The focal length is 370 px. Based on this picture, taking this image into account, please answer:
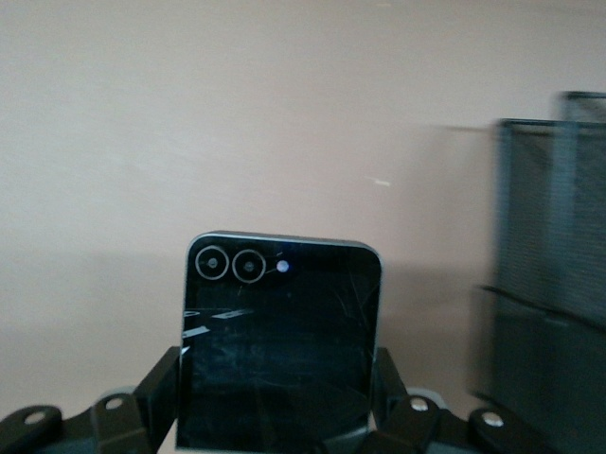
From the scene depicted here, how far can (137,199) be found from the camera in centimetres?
26.9

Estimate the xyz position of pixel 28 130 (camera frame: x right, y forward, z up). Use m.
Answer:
(-0.198, 0.260, 0.071)

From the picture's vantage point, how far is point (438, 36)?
11.34 inches

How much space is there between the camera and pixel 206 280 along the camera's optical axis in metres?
0.14

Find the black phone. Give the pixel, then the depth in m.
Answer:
[279, 345], 0.140 m

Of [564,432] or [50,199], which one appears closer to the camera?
[564,432]

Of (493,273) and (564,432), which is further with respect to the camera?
(493,273)

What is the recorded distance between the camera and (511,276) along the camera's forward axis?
0.27 m

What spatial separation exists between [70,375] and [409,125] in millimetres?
318

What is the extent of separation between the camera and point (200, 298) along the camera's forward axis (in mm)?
140

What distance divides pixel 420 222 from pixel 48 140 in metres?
0.28

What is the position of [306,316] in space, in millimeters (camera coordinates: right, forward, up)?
(0, 140, -34)

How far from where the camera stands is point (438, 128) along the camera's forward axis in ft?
0.95

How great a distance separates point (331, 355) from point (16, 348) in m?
0.26

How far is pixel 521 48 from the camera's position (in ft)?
0.97

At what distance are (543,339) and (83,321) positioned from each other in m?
0.32

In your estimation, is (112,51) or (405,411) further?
(112,51)

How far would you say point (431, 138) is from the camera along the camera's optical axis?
28.9 centimetres
